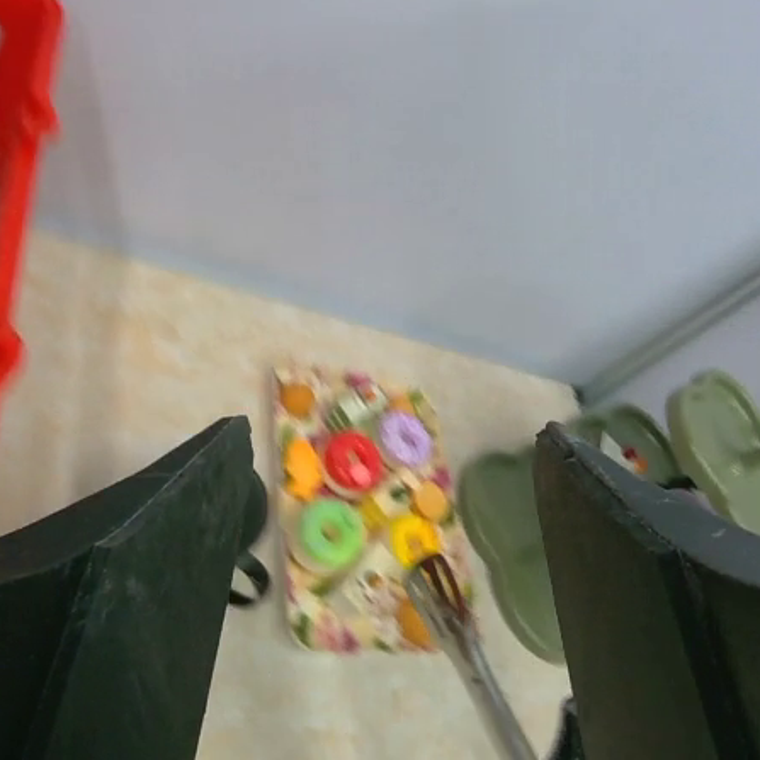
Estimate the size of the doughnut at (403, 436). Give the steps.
True size ≈ 6.5 cm
Edges: (388, 414), (422, 465)
Apparent size = √((422 − 388)² + (465 − 414)²) = 61 px
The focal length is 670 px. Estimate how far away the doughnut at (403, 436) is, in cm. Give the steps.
Depth = focal length × true size ÷ apparent size = 670 × 6.5 ÷ 61 = 71.4 cm
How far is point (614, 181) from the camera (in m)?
0.720
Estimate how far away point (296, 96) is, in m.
0.573
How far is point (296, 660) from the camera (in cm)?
54.5
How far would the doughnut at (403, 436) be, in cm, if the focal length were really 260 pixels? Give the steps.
Depth = focal length × true size ÷ apparent size = 260 × 6.5 ÷ 61 = 27.7 cm
